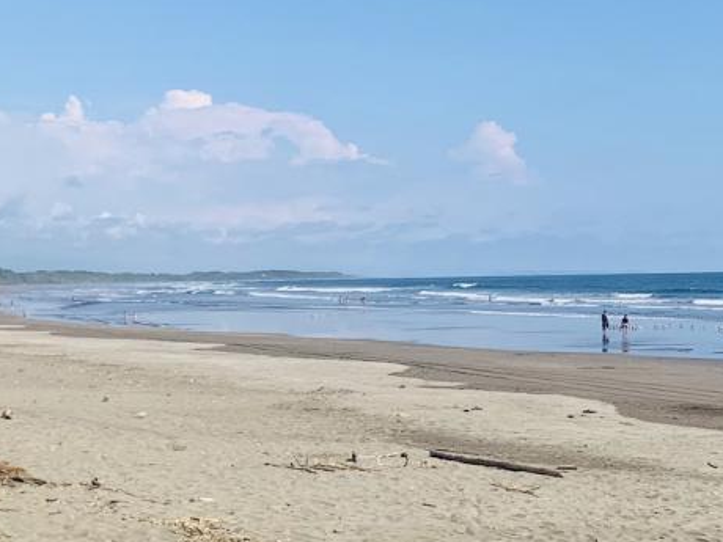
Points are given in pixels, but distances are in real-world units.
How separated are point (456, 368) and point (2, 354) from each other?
508 inches

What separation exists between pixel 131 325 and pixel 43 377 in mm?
26341

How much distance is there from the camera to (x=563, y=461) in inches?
603

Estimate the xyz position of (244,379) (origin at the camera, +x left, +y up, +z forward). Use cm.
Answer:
(265, -251, 2662)

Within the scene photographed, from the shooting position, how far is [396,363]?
31610mm

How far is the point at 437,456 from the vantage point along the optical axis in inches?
592

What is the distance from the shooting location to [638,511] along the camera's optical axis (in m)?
12.0

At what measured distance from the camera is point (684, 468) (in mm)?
14771

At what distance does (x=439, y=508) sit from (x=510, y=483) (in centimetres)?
180

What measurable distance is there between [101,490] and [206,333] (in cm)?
3382

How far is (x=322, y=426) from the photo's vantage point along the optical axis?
18298 millimetres

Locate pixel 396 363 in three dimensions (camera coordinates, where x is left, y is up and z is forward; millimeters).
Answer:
(-981, -2558, 31610)

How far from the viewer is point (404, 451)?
51.0ft

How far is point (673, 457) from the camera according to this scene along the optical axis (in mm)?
15656

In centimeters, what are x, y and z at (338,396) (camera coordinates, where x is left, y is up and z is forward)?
(43, -249, 2279)

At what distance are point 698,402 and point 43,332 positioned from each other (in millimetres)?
29920

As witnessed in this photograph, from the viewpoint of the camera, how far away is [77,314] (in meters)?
64.6
